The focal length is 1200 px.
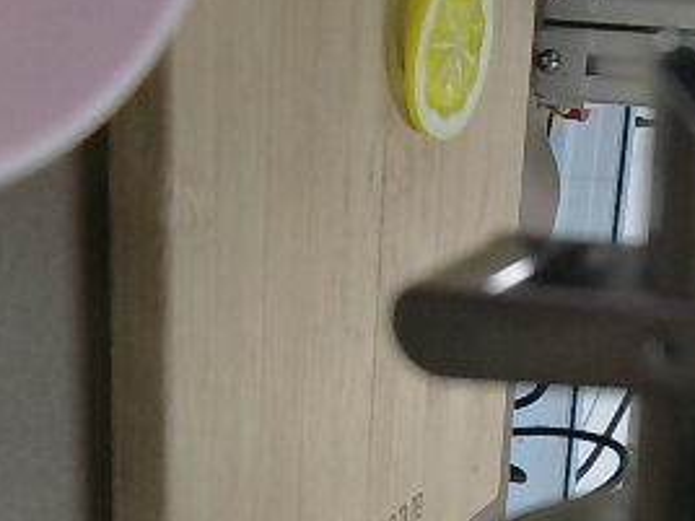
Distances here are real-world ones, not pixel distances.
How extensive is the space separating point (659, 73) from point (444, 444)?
1.055ft

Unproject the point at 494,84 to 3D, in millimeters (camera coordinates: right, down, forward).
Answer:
(54, -65, 451)

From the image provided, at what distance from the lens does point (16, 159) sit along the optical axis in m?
0.083

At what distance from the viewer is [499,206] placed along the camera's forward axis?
470mm

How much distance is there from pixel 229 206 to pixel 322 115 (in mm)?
49

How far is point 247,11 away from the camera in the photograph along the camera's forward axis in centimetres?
30.3

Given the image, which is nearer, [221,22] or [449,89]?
[221,22]

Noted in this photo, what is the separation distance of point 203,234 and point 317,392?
79 millimetres

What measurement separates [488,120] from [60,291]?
0.215m

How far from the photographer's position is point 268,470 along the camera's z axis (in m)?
0.335

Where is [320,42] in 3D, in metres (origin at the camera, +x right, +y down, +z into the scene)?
(-0.006, -0.058, 0.334)

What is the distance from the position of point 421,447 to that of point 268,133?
0.156 m

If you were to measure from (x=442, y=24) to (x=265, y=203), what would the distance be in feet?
0.315

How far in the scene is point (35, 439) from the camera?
276mm

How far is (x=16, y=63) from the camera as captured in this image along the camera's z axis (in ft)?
0.298

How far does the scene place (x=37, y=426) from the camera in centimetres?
27.7

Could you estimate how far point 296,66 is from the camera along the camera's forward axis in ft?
1.070

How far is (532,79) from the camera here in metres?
0.523

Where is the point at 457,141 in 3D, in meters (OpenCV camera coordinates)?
(0.039, -0.042, 0.428)
